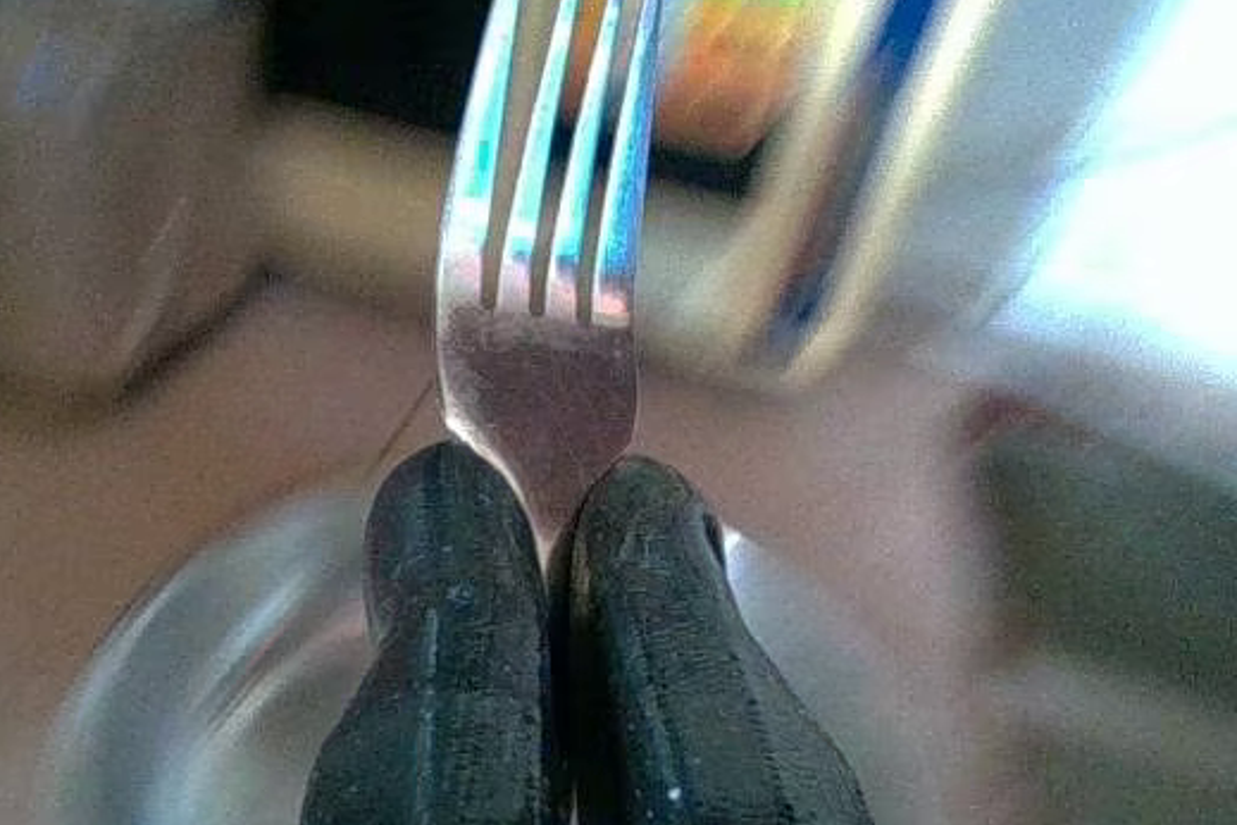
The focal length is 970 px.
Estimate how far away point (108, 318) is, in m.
0.270
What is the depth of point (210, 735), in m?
0.215
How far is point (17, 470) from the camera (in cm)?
27.4
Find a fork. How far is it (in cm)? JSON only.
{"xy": [535, 358], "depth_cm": 10.6}
